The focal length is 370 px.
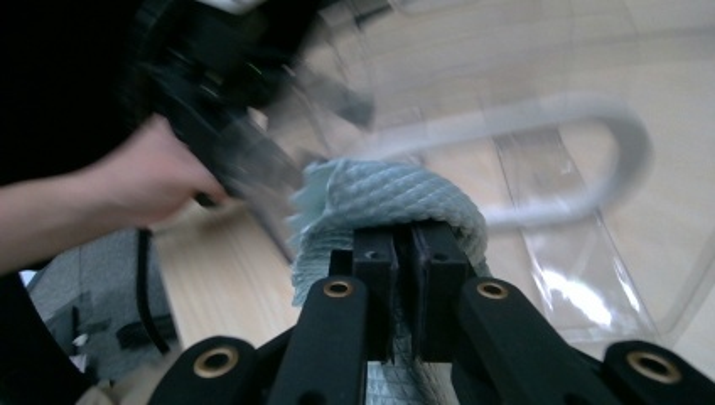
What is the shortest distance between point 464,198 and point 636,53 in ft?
1.147

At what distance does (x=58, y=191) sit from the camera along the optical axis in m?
0.243

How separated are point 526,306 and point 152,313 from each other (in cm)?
133.0

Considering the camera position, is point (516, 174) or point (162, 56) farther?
point (516, 174)

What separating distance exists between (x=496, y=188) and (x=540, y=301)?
3.55 inches

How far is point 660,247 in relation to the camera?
0.195 metres

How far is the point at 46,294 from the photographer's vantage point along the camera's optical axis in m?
1.389

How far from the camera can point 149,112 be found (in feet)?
0.688

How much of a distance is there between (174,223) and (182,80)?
17.0 centimetres

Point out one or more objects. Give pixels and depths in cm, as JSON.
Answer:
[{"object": "blurred end wall", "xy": [557, 159], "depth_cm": 26.1}, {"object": "folded cloth", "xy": [397, 198], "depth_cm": 9.2}]

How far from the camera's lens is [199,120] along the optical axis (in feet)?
0.627

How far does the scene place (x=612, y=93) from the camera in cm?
29.7

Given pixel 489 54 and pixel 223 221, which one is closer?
pixel 223 221

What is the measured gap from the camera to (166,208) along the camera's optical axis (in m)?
0.249

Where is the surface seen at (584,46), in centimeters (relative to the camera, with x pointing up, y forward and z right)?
(15.6, 36.1, 22.7)

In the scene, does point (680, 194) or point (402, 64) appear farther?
point (402, 64)

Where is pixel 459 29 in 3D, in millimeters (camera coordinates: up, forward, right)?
(225, 470, 133)

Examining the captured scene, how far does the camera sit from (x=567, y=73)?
335mm
